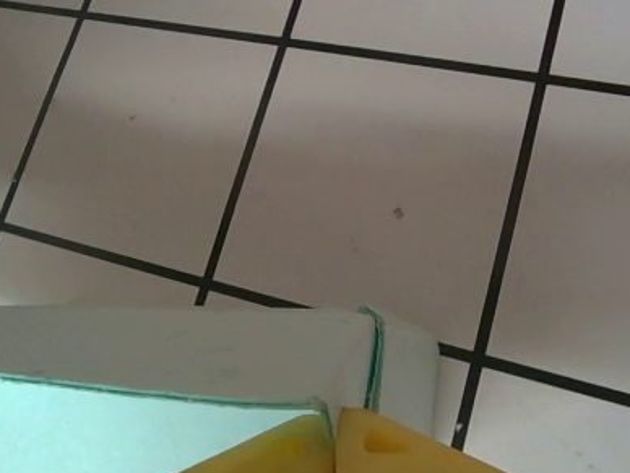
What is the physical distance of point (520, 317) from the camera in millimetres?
207

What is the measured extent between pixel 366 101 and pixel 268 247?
65 mm

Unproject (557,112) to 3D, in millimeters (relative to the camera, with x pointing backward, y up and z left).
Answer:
(-219, 43, -84)

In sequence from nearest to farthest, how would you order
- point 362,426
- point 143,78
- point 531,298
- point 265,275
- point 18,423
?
point 362,426, point 18,423, point 531,298, point 265,275, point 143,78

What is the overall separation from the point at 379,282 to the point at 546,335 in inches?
2.22

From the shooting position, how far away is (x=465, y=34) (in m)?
0.235

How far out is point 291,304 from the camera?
22.7 cm

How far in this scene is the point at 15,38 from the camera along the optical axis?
0.291 m

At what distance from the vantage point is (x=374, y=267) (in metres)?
0.223

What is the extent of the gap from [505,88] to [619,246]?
6.7 centimetres

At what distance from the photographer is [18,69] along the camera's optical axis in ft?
0.939

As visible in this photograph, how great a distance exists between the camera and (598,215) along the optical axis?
20.8cm

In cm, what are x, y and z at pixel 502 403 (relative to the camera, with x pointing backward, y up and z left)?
(-20.2, -5.2, -5.9)

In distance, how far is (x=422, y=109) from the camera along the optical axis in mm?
232

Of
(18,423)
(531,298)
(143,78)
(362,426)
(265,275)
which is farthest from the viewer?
(143,78)

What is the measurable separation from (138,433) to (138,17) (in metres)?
0.220

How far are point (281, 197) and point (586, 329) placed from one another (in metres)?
0.113

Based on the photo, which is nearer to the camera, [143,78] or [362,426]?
[362,426]

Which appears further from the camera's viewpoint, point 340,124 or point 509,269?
point 340,124

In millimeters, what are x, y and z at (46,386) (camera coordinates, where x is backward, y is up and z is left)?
(-107, -25, 45)

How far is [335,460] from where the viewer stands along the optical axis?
0.077m

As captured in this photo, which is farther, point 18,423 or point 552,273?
point 552,273

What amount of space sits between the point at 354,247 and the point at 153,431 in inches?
5.26
